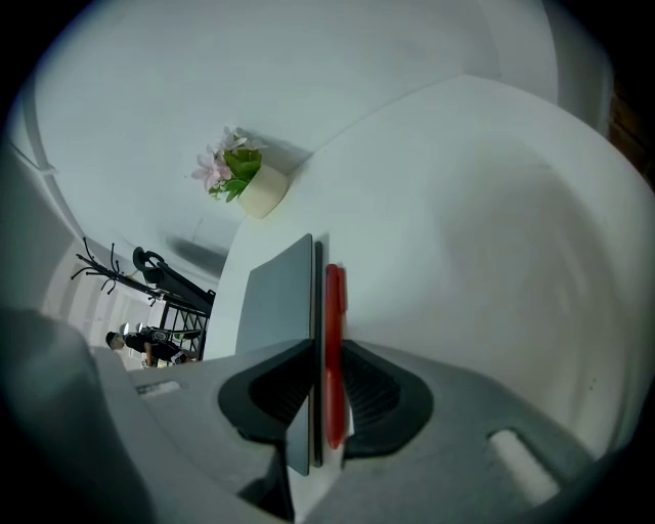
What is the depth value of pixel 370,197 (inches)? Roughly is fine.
It's roughly 6 in from the lens.
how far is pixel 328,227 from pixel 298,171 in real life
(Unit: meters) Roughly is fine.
Best guess: 0.27 m.
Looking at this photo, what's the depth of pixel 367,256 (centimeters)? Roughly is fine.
It's 13 cm away.
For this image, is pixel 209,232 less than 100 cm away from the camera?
yes
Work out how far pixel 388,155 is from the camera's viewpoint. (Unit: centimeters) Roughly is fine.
It's 17 cm away.
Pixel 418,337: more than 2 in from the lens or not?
yes
